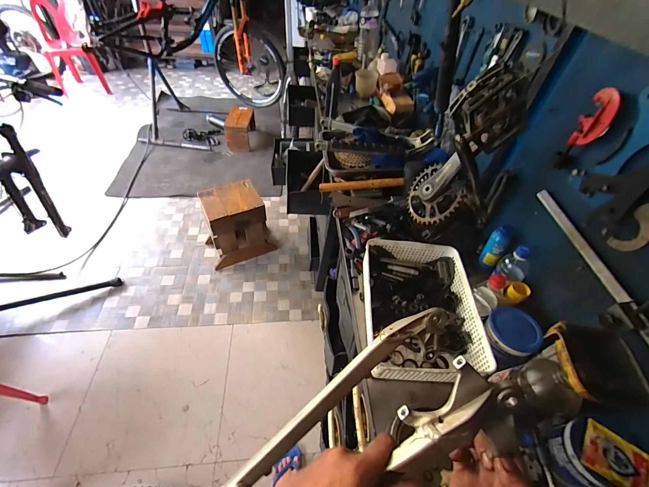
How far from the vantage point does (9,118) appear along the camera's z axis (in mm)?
1148

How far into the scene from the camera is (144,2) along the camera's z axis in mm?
2010

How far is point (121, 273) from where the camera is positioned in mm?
1772

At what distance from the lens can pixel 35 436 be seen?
4.061ft

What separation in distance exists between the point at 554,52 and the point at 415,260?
0.537m

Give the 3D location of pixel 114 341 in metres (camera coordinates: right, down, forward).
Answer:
(-1.036, 0.485, 1.497)

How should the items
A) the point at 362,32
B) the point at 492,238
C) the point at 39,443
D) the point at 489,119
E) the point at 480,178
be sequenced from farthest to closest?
the point at 362,32
the point at 39,443
the point at 480,178
the point at 492,238
the point at 489,119

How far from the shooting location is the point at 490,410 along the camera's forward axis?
28.4cm

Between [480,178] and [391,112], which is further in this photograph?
[391,112]

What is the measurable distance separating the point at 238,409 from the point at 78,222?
1626 mm

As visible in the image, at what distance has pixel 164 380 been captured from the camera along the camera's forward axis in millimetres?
1395

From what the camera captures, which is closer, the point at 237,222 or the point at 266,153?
the point at 237,222

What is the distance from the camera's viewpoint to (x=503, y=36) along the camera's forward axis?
768 mm

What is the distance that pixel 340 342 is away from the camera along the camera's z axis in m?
0.990

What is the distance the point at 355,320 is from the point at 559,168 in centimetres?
54.5

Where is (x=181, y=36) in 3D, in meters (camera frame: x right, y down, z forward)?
(-1.069, -1.551, 2.270)

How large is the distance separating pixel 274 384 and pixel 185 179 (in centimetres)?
170.4

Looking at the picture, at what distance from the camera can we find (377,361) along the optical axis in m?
0.446

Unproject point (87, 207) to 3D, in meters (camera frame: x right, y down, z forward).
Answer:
(-1.611, -0.247, 2.062)

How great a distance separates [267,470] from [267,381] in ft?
3.377

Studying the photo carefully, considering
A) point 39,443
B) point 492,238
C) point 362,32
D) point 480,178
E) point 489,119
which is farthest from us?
point 362,32

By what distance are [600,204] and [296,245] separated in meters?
1.618

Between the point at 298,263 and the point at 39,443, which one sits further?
the point at 298,263
